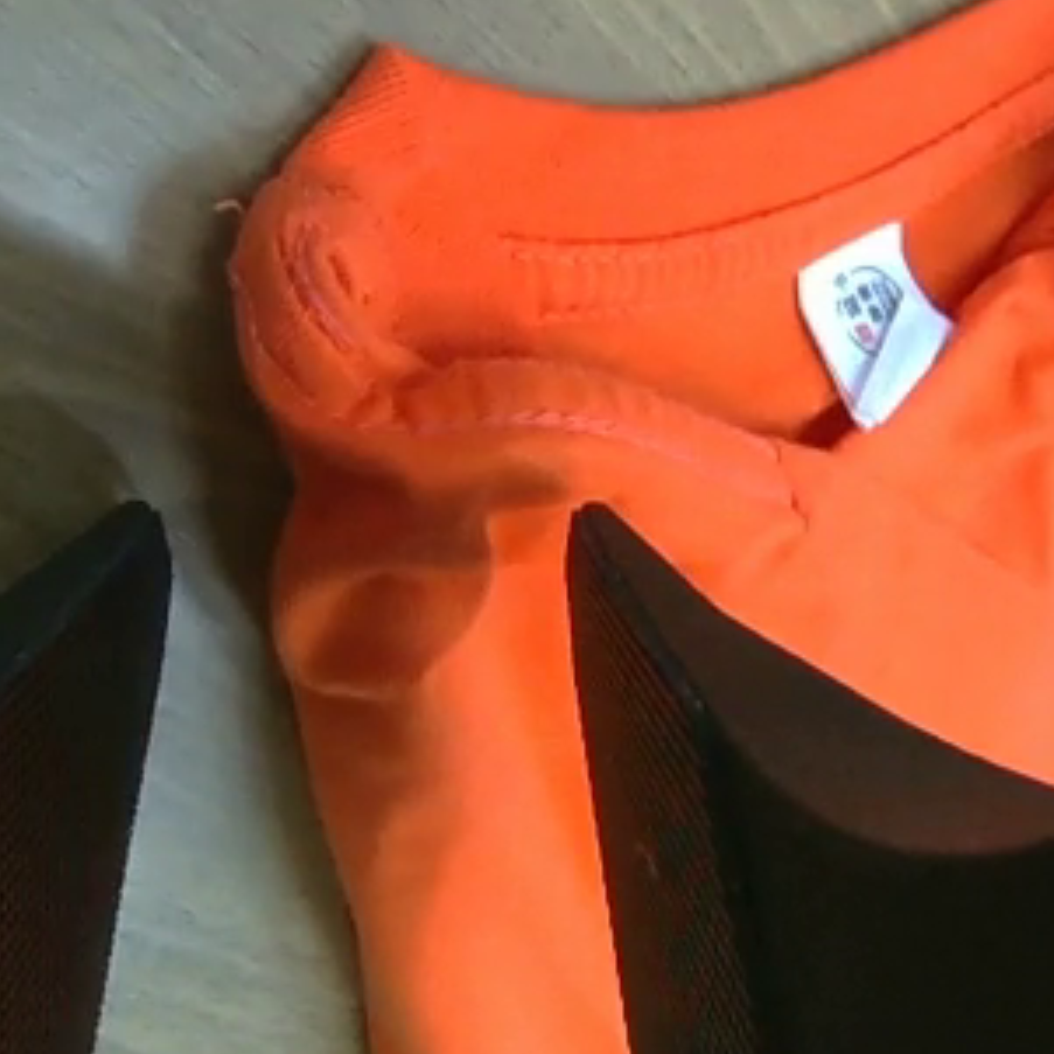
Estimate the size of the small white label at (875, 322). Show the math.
Physical span ≈ 2.5 cm
Opposite edges: (836, 249), (912, 391)
Span in pixels = √((912 - 836)² + (391 - 249)²) = 161 px
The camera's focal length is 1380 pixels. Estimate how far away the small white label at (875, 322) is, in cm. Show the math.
Distance from the camera = focal length × physical span / span in pixels = 1380 × 2.5 / 161 = 21.4 cm
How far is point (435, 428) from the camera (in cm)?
14.1
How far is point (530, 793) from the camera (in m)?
0.168
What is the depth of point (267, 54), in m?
0.145
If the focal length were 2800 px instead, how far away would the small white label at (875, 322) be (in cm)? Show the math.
Distance from the camera = focal length × physical span / span in pixels = 2800 × 2.5 / 161 = 43.5 cm
